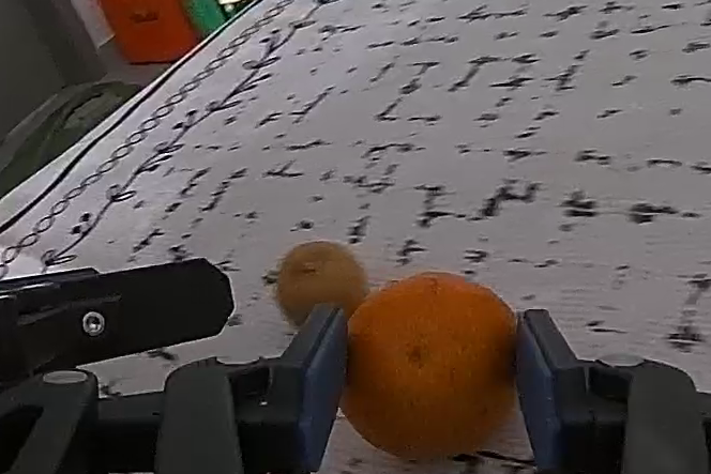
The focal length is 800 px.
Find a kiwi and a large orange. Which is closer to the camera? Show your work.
Kiwi: pixel (320, 274), depth ≈ 21.3 cm
Large orange: pixel (427, 341), depth ≈ 12.8 cm
Depths: 12.8 < 21.3
Closer to the camera: large orange
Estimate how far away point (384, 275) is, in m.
0.23
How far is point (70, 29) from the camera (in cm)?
255.1
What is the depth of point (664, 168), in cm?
22.8
